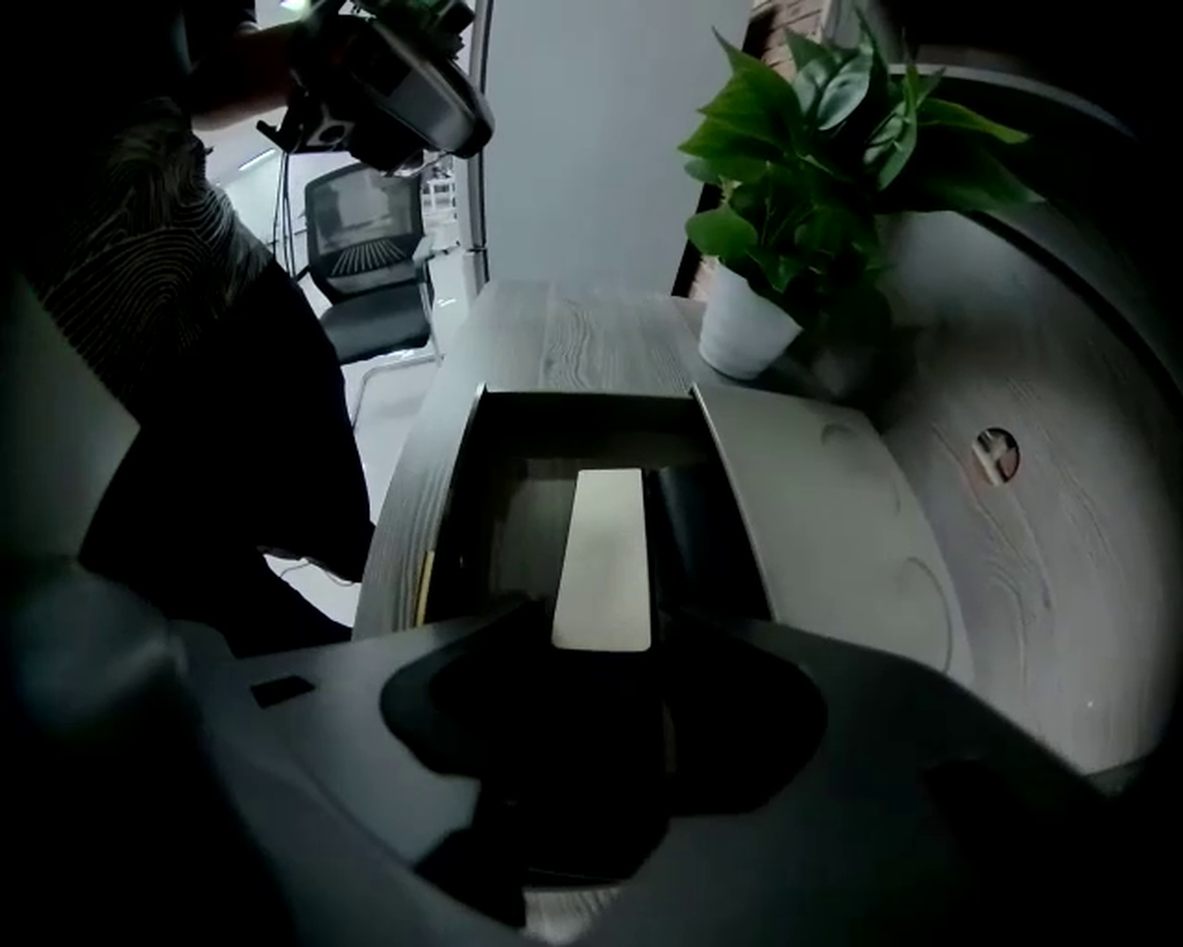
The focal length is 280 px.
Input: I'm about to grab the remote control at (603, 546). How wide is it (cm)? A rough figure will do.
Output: 4
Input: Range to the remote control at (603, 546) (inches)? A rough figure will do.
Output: 5
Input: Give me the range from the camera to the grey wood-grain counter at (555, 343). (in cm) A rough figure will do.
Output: 26
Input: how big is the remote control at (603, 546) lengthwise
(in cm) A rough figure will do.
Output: 8
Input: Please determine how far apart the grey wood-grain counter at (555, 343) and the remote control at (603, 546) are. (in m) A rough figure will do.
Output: 0.22
